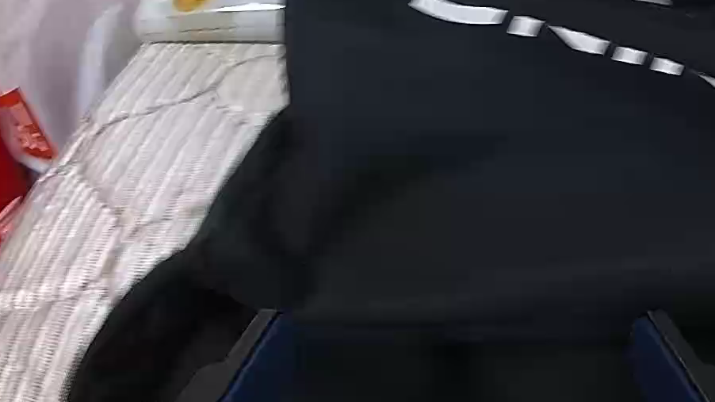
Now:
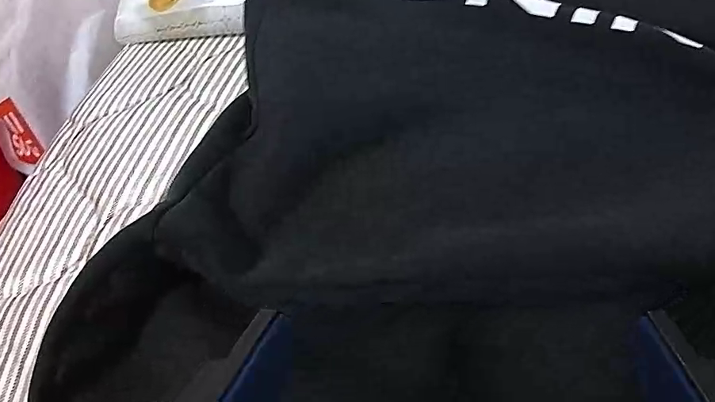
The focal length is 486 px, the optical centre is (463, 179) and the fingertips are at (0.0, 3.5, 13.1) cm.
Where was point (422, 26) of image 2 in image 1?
[465, 53]
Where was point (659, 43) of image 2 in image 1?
[695, 86]
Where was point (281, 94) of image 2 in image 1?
[323, 113]
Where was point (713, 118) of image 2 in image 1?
out of view
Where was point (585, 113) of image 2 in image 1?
[623, 153]
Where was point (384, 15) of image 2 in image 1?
[427, 38]
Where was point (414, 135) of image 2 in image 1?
[455, 166]
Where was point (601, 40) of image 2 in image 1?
[639, 80]
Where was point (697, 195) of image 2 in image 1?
out of view
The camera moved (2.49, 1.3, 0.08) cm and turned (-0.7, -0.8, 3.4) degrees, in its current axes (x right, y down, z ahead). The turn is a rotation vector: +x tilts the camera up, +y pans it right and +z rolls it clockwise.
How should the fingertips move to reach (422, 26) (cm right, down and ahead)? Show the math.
In image 1: (465, 53)
Lens distortion: small
Corrected for the turn = (465, 53) rotated by (0.7, 0.8, -3.4) degrees = (464, 47)
Disparity in x = 464 - 422 = 42 px
Pixels from centre = 464 - 463 = 1 px
Depth = (focal length * move right - pixels from centre * move ahead) / disparity = (486 * 2.49 - 1 * 0.08) / 42 = (1210.14 - 0.08) / 42 = 1210.06 / 42 = 28.8 cm
Right of the camera ≈ -2.6 cm
Down from the camera ≈ -9.4 cm
From the fingertips = (right, down, depth) - fingertips = (-2.6, -9.4, 28.8) - (0.0, 3.5, 13.1) = (-2.6, -12.9, 15.7) cm
Would closing now pinch that exact spot? no
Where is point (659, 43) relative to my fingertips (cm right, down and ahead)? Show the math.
In image 1: (695, 86)
Lens distortion: too large to triangulate
Estimated depth ≈ 27.3 cm
Right of the camera ≈ 12.1 cm
Down from the camera ≈ -8.4 cm
From the fingertips = (right, down, depth) - fingertips = (12.1, -8.4, 27.3) - (0.0, 3.5, 13.1) = (12.1, -11.9, 14.2) cm
Would closing now pinch that exact spot? no
